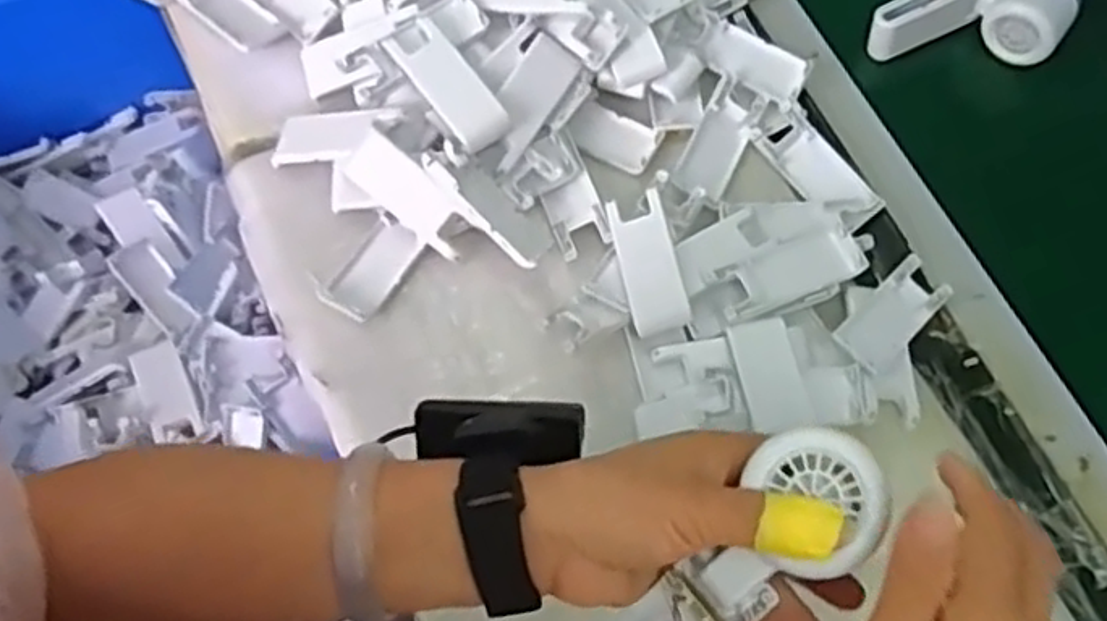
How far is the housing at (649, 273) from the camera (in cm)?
65.5
